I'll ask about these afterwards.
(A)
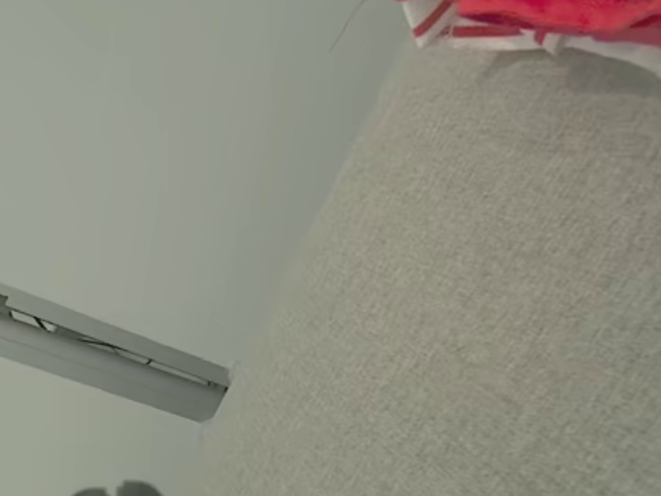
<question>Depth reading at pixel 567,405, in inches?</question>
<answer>about 8.1in</answer>
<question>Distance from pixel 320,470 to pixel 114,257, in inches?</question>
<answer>about 17.9in</answer>
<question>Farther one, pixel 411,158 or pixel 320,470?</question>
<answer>pixel 411,158</answer>
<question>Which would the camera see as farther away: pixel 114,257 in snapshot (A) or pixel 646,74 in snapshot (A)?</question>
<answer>pixel 114,257 in snapshot (A)</answer>
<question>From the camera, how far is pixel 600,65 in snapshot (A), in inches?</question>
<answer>about 10.4in</answer>
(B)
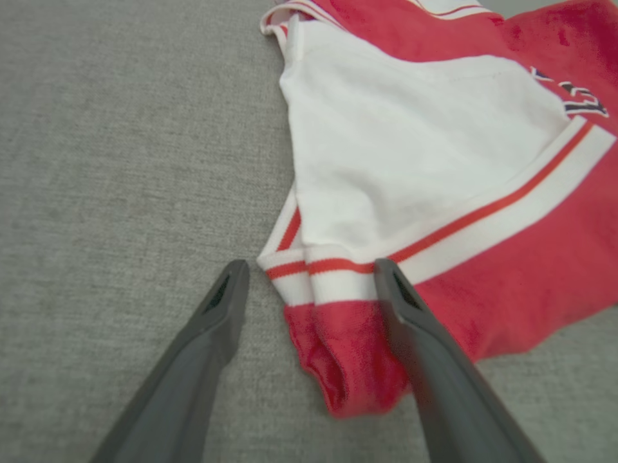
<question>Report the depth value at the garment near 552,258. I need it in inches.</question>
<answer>about 4.2in</answer>
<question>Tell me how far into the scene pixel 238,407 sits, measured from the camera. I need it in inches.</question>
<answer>about 3.1in</answer>
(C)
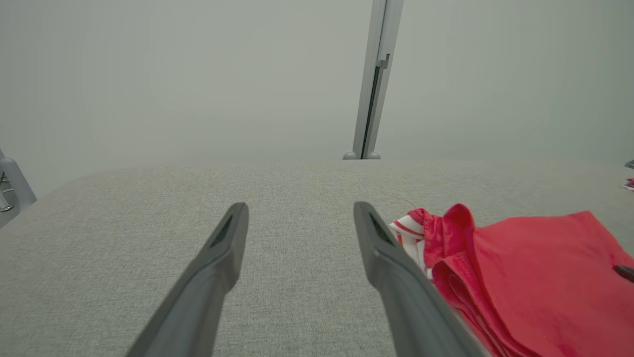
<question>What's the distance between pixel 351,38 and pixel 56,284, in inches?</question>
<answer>about 26.7in</answer>
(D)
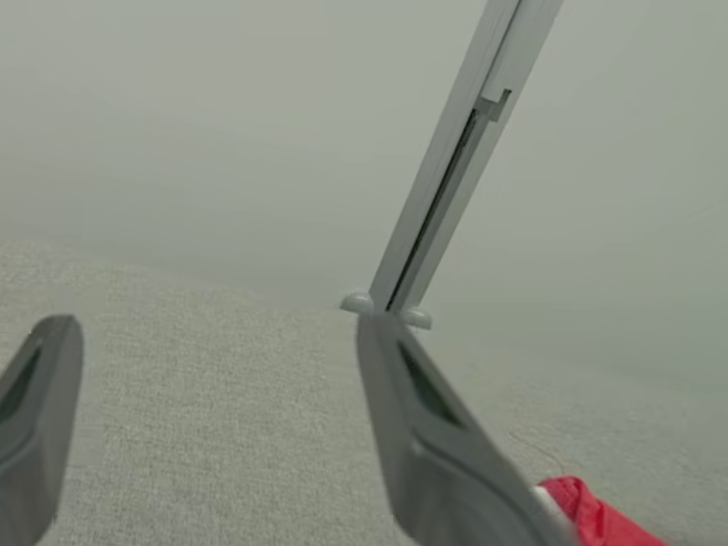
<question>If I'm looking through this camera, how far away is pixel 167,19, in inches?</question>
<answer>about 26.0in</answer>
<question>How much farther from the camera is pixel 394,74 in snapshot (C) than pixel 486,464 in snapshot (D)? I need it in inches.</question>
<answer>24.2in</answer>
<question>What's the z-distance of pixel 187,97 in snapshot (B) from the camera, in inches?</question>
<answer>about 5.2in</answer>
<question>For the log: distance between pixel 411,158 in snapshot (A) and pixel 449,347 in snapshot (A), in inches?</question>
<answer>about 4.3in</answer>
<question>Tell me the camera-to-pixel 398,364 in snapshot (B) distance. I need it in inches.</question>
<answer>about 3.4in</answer>
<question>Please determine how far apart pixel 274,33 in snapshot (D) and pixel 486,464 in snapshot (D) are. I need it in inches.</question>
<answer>about 26.3in</answer>
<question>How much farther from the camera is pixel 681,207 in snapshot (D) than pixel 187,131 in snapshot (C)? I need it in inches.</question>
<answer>5.8in</answer>
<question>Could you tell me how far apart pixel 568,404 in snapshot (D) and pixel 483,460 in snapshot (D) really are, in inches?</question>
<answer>about 15.5in</answer>
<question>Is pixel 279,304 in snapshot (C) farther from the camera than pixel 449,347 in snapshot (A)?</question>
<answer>no</answer>
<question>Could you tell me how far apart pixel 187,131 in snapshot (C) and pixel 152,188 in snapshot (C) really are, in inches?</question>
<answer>about 15.9in</answer>
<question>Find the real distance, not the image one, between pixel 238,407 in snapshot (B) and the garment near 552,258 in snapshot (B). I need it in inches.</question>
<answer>about 4.4in</answer>
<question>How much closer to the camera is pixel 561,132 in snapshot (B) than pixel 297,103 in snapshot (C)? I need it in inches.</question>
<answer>22.2in</answer>
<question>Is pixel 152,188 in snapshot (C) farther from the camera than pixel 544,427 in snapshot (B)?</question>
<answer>yes</answer>
